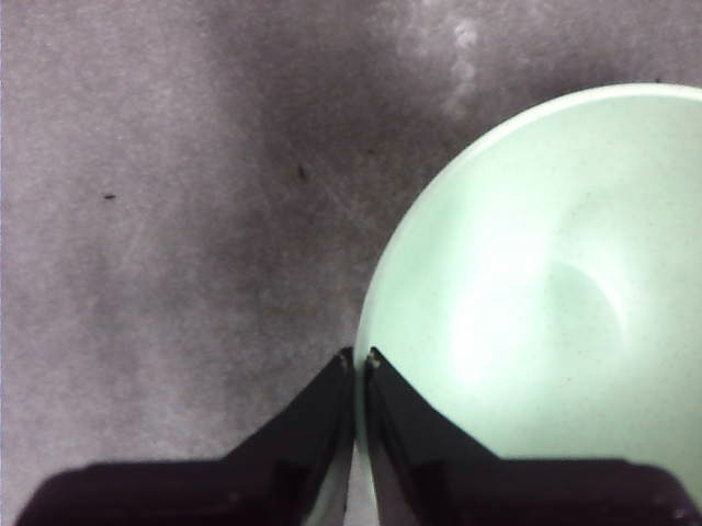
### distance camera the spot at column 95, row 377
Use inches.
Approximately 7.6 in.

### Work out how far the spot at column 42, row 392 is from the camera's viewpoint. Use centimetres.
19.3 cm.

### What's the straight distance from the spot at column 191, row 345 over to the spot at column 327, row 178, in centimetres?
Somewhere around 8.5 cm.

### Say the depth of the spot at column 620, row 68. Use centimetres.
Its depth is about 20.1 cm.

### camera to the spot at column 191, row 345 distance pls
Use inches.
7.7 in or so.

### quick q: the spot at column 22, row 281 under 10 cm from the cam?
nope

